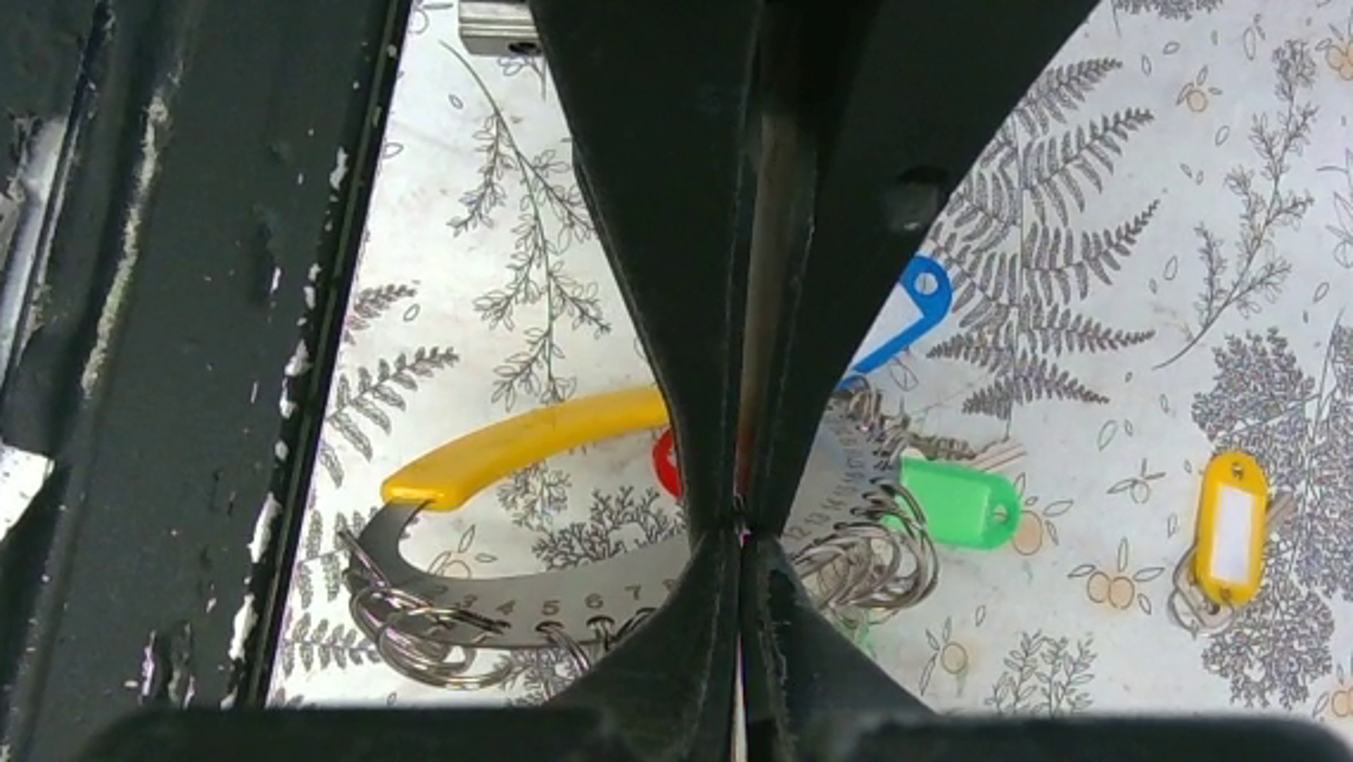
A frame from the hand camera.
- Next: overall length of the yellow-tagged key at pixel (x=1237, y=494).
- It's 0.048 metres long.
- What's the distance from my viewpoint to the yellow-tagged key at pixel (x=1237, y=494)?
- I'd say 0.290 metres.
